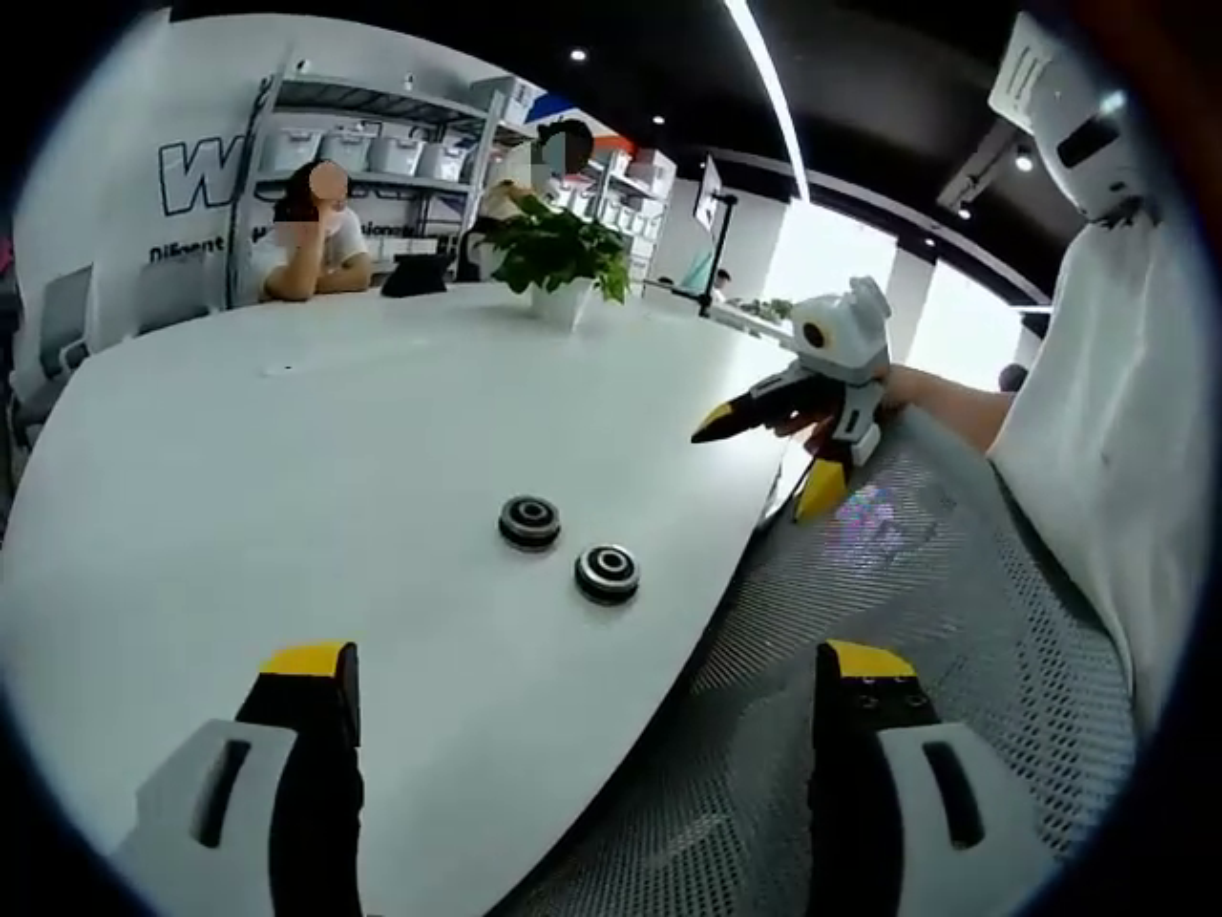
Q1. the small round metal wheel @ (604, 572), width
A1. 0.042 m

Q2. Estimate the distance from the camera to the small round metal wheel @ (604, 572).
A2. 0.252 m

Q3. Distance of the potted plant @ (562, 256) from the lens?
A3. 0.822 m

